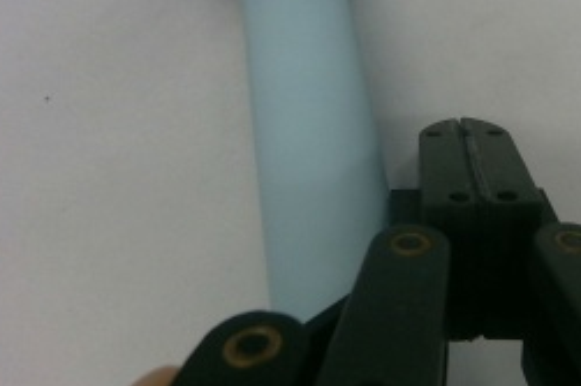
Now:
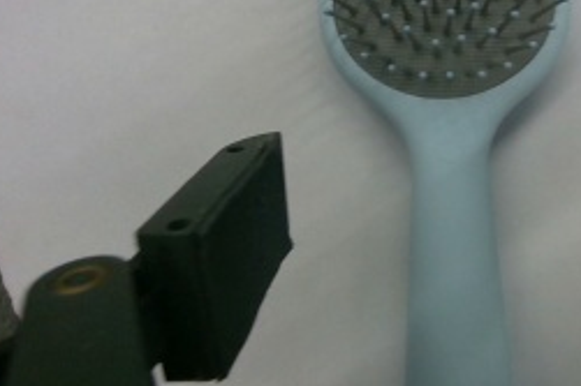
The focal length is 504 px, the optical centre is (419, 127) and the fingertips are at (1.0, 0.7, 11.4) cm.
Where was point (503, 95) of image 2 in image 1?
out of view
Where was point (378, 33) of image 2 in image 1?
out of view
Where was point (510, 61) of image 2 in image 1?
out of view
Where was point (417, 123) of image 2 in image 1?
out of view
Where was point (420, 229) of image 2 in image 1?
[256, 74]
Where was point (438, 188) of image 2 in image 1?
[271, 13]
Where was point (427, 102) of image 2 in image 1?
out of view
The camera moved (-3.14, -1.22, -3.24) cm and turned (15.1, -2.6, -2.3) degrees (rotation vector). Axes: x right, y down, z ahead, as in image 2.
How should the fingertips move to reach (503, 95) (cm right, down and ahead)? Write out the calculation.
Same point in image 1: out of view, so can't triangulate
Depth by eye: about 13.5 cm
Right of the camera = (x - centre x) * depth / focal length = (503 - 419) * 13.5 / 504 = 2.2 cm
Down from the camera = (y - centre y) * depth / focal length = (95 - 127) * 13.5 / 504 = -0.9 cm
From the fingertips = (right, down, depth) - fingertips = (2.2, -0.9, 13.5) - (1.0, 0.7, 11.4) = (1.2, -1.6, 2.1) cm
Between the fingers? no
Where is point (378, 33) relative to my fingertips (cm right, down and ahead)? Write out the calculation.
Same point in image 1: out of view, so can't triangulate
Depth by eye: about 13.3 cm
Right of the camera = (x - centre x) * depth / focal length = (378 - 419) * 13.3 / 504 = -1.1 cm
Down from the camera = (y - centre y) * depth / focal length = (33 - 127) * 13.3 / 504 = -2.5 cm
From the fingertips = (right, down, depth) - fingertips = (-1.1, -2.5, 13.3) - (1.0, 0.7, 11.4) = (-2.1, -3.2, 1.9) cm
Between the fingers? no
